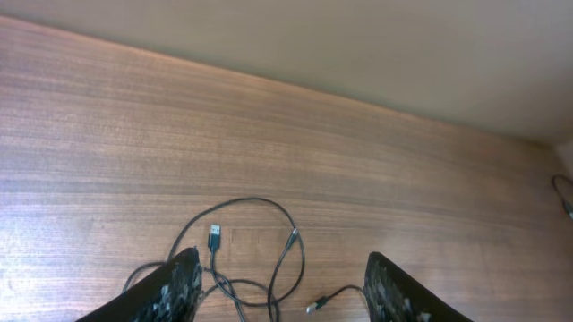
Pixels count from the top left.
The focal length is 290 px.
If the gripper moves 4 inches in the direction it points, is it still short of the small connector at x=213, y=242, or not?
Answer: yes
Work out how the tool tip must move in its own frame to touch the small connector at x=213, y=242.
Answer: left by 9.4 centimetres, down by 18.5 centimetres and forward by 21.7 centimetres
